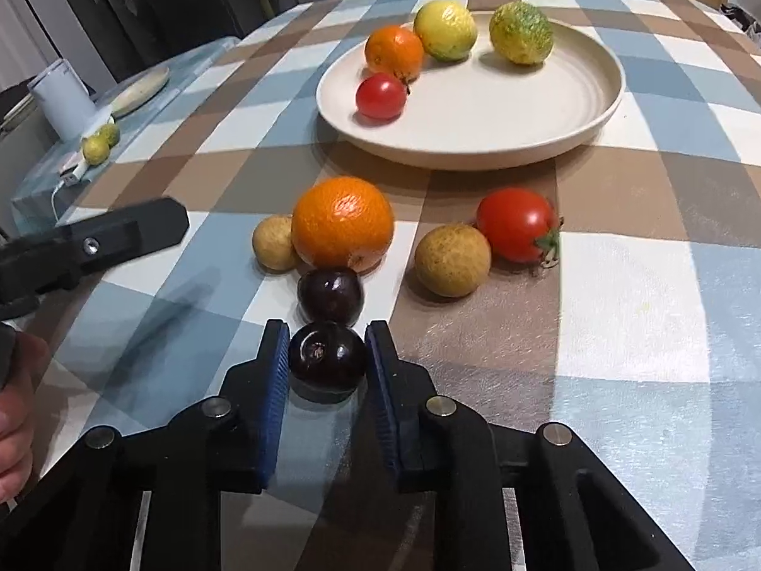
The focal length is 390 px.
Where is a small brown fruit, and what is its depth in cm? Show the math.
Location: (273, 243)
Endpoints: (268, 216), (280, 274)
Size in pixels = √((280 - 268)² + (274 - 216)²) = 59 px
Actual size ≈ 2.6 cm
Distance from the camera = focal length · actual size / size in pixels = 390 · 2.6 / 59 = 17.2 cm
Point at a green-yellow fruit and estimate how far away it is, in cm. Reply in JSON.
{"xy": [520, 32], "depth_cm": 20.2}
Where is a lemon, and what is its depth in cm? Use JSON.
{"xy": [444, 31], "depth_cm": 23.4}
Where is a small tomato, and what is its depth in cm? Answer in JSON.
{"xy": [380, 95], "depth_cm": 21.5}
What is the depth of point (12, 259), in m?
0.077
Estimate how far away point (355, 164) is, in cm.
22.0
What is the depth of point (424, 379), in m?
0.090
